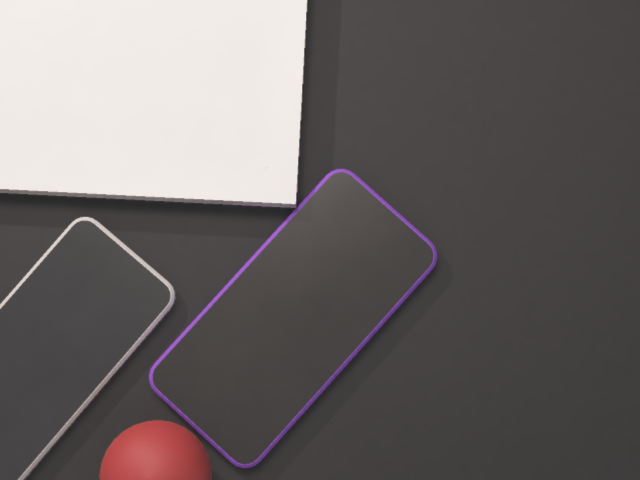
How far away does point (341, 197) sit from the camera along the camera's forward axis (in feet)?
2.111

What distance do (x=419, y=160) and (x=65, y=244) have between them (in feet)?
0.649

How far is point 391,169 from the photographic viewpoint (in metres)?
0.654

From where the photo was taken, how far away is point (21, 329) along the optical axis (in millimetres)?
636

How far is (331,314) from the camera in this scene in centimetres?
63.6

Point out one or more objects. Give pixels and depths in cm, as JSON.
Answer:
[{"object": "phone", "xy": [292, 318], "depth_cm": 63.6}]

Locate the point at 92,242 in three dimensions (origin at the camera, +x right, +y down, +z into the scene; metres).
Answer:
(-0.123, 0.001, 0.641)

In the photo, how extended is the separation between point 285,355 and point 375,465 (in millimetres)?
76

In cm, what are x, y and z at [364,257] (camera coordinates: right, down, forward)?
(2.4, 0.9, 64.0)

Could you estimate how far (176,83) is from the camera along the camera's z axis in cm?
65.6

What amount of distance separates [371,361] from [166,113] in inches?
6.94

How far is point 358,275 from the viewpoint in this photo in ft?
2.095

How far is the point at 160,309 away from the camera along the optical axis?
2.090ft

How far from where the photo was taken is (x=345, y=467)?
635 millimetres

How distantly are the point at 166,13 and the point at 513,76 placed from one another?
196 mm
